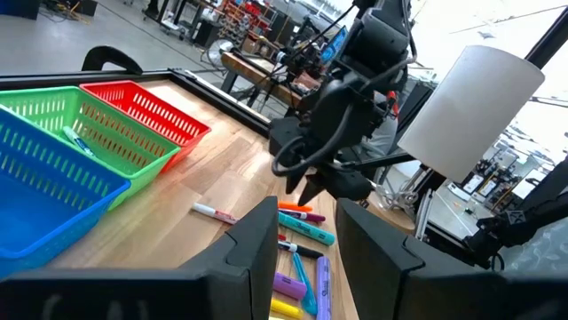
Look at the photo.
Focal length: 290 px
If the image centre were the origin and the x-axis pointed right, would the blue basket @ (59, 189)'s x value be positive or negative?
negative
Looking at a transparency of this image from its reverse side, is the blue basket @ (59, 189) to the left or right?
right
